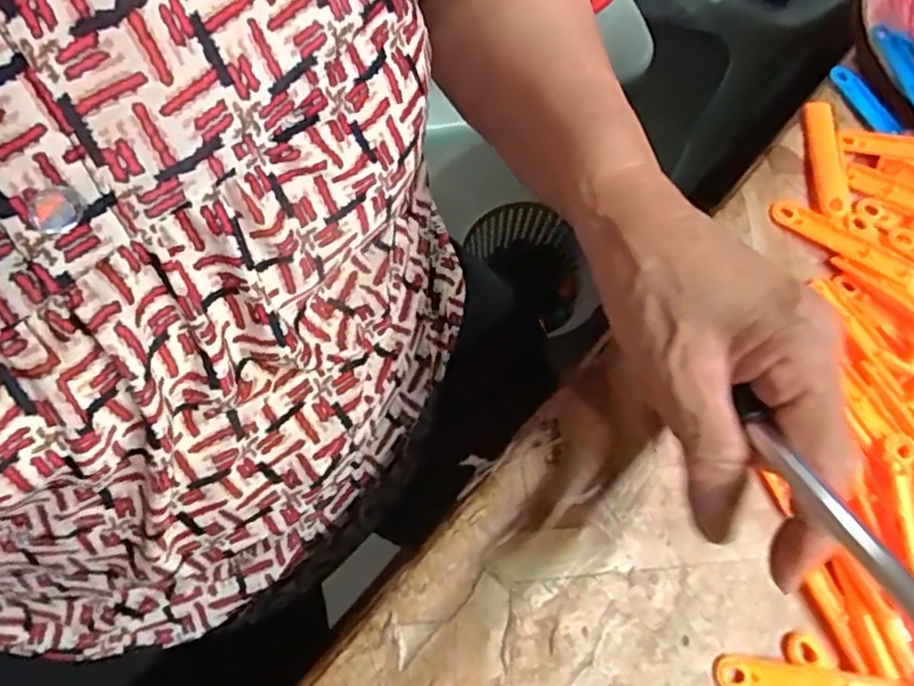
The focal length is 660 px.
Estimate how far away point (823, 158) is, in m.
0.378
